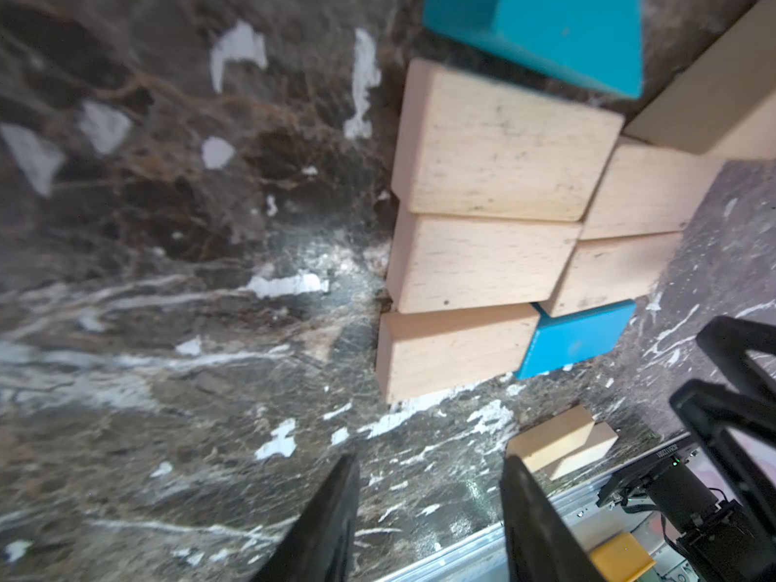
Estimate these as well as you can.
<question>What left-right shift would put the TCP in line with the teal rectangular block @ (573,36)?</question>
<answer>2.4 centimeters right</answer>
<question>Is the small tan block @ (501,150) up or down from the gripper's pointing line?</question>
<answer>up</answer>
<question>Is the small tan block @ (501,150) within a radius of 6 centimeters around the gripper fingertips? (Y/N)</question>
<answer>N</answer>
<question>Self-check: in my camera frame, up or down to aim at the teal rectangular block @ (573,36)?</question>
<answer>up</answer>
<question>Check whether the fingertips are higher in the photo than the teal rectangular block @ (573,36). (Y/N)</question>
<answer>N</answer>
